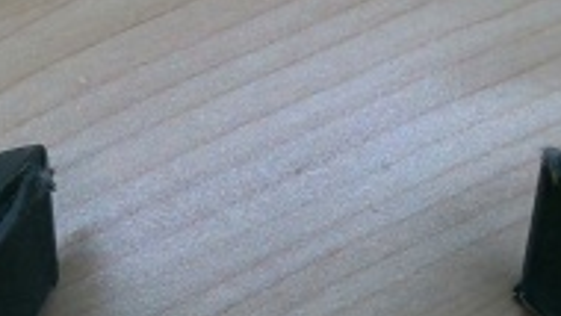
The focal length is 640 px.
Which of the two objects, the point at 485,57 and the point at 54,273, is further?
the point at 485,57

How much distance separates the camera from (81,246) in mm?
104

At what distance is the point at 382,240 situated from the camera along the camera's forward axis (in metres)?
0.111

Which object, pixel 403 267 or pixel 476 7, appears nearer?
pixel 403 267

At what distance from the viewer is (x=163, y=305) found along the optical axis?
0.334 feet

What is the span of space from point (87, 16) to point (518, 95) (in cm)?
8.7

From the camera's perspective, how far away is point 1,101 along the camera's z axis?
0.115 m

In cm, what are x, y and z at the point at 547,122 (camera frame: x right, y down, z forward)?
(5.0, -0.7, 12.5)

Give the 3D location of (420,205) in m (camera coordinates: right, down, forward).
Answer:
(0.024, 0.008, 0.115)

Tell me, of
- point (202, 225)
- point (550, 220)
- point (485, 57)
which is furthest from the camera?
point (485, 57)

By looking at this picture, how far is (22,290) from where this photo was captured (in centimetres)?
7.3

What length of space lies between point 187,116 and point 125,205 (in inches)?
0.81

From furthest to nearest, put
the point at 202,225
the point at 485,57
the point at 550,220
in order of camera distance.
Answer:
the point at 485,57
the point at 202,225
the point at 550,220

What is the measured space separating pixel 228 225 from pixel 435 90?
1.93 inches

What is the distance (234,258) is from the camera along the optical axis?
4.20 inches

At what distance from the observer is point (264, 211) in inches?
4.37

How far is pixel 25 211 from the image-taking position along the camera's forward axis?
0.073 metres

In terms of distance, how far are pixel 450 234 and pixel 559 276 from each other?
0.027 meters

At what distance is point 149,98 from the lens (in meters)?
0.119

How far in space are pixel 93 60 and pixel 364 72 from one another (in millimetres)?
53

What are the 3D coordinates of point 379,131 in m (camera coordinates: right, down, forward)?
(0.018, -0.005, 0.121)

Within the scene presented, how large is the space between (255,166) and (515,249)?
0.047 metres

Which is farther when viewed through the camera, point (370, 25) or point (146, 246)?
point (370, 25)
